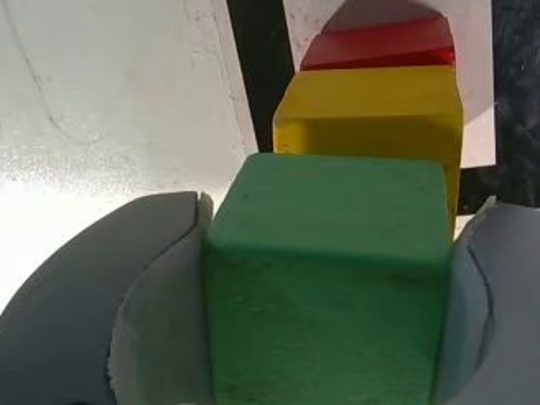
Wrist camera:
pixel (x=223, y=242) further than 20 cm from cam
no
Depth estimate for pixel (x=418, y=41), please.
~18.5 cm
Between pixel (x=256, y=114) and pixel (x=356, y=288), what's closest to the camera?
pixel (x=356, y=288)
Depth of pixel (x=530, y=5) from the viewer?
~20.1 cm
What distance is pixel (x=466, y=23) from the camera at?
~20.6 cm
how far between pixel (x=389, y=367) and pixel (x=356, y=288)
~1.6 cm
